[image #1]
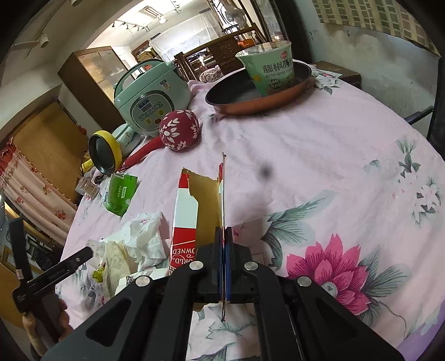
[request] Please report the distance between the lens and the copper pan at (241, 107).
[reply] 0.286 metres
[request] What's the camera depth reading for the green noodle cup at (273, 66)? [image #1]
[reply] 0.227 metres
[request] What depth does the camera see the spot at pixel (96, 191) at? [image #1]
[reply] 0.471 metres
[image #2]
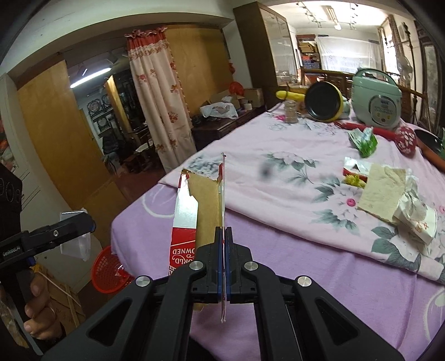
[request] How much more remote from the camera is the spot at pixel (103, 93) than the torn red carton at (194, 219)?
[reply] 2.957 metres
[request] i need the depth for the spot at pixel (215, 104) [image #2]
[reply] 1.809 metres
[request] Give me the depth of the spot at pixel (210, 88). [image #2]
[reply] 1.984 metres
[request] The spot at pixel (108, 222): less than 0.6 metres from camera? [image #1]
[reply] Yes
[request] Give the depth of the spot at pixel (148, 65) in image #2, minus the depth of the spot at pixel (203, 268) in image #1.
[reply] 1.167 metres
